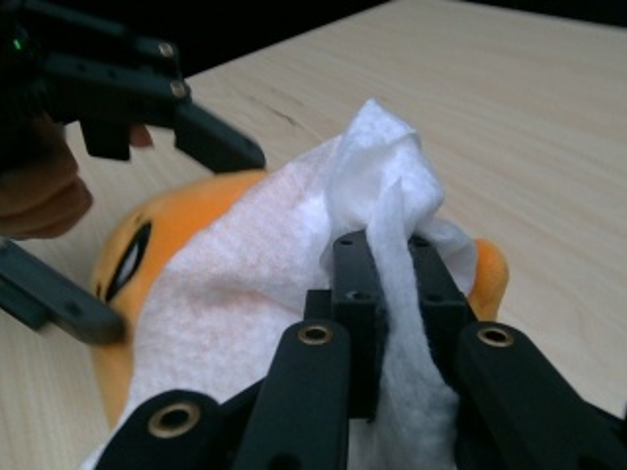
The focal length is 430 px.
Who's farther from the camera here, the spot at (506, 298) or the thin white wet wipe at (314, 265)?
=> My answer is the spot at (506, 298).
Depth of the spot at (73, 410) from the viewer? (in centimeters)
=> Depth: 20.3 centimeters.
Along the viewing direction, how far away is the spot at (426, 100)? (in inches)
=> Depth: 14.5 inches.
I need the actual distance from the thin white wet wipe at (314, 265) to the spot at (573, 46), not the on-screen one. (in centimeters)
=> Straight line: 44.1 centimeters.
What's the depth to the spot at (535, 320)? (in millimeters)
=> About 193 millimeters from the camera.
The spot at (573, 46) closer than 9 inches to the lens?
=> no
